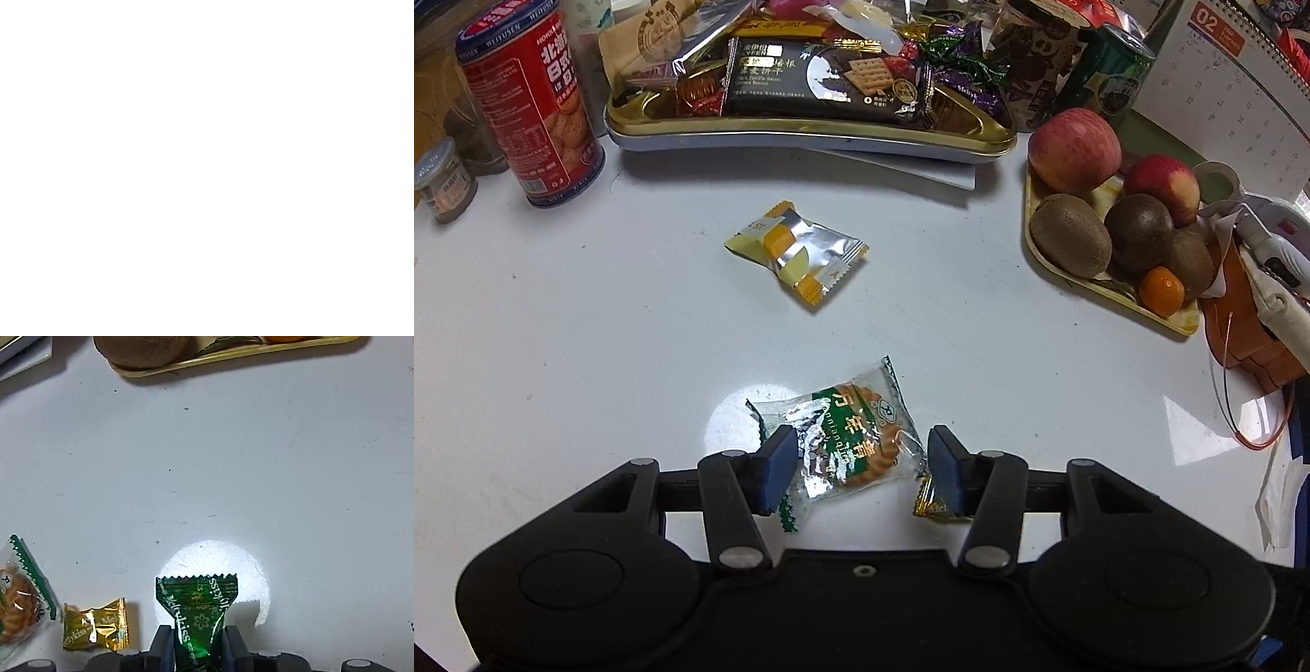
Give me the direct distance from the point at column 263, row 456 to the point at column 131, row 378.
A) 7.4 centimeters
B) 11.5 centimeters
B)
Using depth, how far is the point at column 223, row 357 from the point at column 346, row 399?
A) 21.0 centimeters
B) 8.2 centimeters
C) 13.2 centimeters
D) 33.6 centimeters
B)
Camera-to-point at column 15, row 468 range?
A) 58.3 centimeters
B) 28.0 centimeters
B)
